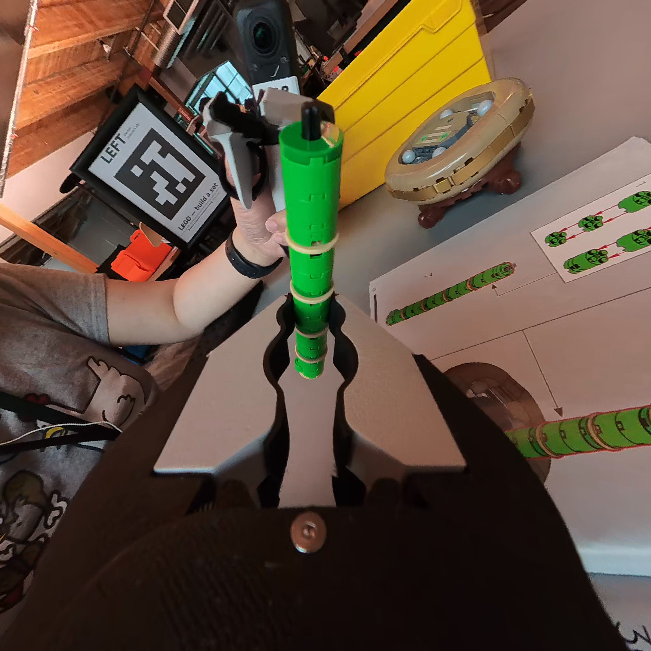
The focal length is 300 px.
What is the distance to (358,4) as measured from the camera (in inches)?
161.57

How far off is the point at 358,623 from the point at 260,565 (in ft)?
0.052

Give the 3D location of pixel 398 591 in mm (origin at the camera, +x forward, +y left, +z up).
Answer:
(45, -10, -39)

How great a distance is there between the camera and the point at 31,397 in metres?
0.336

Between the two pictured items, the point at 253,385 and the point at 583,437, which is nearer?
the point at 253,385

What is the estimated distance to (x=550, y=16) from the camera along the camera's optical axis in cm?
33.0

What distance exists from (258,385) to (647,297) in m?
0.156

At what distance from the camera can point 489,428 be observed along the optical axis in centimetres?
7.4

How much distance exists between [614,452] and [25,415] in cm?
48.4

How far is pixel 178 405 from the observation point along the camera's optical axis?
7.7cm

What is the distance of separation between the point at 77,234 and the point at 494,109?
6.295 meters

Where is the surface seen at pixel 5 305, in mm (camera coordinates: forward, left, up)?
(350, 388, 24)

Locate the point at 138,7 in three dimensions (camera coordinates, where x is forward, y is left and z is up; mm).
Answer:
(4819, 3108, 5271)

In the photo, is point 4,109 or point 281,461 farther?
point 4,109

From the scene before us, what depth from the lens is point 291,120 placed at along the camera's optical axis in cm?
16.1

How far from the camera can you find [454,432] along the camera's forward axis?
2.86 inches

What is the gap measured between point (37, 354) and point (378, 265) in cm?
41.8

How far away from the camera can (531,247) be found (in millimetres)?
177

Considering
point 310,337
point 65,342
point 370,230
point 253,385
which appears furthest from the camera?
point 65,342

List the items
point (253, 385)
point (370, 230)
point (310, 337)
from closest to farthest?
point (253, 385) < point (310, 337) < point (370, 230)

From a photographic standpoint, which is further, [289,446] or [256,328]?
[289,446]

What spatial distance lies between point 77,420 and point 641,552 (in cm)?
46.2

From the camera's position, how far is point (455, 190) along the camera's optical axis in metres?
0.204
